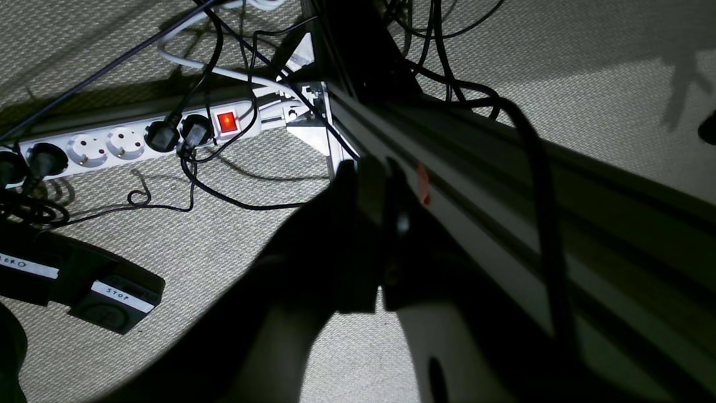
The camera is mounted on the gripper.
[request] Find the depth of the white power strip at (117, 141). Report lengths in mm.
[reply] 452 millimetres.
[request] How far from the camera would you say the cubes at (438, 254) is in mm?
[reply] Not in view.
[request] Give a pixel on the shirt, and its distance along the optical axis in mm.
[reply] No shirt visible.
